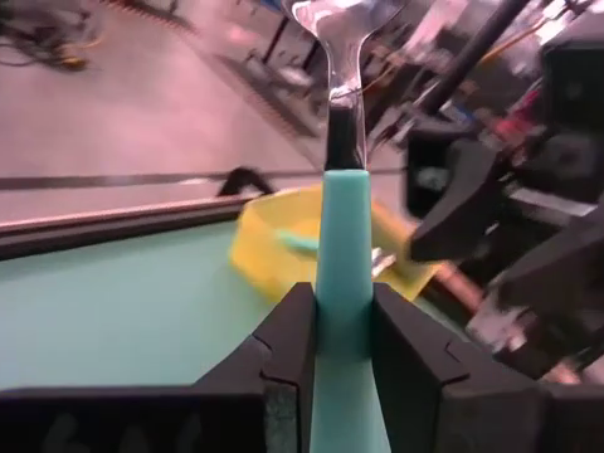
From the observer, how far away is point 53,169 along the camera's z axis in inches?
66.07

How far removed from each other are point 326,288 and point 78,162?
6.486 ft

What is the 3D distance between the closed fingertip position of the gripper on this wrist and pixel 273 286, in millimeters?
300

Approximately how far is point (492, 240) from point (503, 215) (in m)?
0.016

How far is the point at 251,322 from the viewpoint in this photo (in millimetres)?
383

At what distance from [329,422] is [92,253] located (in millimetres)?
317

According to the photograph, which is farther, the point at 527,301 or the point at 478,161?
the point at 478,161

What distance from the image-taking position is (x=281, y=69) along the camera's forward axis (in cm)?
438.4

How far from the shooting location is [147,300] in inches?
13.49

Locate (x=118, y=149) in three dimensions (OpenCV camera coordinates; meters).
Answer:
(-0.912, -0.385, 2.031)

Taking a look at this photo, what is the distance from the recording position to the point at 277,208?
0.479m

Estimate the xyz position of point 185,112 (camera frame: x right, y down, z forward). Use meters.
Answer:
(-0.783, -0.764, 2.747)

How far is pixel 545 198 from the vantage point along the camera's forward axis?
20.0 cm

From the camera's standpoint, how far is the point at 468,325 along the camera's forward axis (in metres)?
0.566

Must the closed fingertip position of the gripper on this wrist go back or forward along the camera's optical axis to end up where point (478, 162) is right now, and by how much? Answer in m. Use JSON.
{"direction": "forward", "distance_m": 0.098}

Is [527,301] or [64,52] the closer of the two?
[527,301]

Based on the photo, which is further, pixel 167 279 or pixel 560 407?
pixel 167 279

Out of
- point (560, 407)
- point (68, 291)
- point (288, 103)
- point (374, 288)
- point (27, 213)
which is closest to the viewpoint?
point (560, 407)

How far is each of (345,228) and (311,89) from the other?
4604 mm

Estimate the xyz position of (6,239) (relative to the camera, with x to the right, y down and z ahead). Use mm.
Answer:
(-222, 10, 305)

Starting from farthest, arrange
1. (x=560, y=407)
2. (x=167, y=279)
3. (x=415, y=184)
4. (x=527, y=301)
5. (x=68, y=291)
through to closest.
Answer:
(x=167, y=279) → (x=68, y=291) → (x=415, y=184) → (x=527, y=301) → (x=560, y=407)

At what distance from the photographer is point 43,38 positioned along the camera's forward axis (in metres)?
2.528

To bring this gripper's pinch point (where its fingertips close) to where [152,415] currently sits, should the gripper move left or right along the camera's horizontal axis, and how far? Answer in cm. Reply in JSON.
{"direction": "left", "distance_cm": 2.4}

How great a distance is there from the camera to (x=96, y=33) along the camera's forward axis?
118.33 inches

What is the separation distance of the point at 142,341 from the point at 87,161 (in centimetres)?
177.1

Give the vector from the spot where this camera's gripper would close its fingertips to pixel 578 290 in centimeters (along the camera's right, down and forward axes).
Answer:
(9.6, 0.4, 4.6)

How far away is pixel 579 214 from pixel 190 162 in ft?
7.388
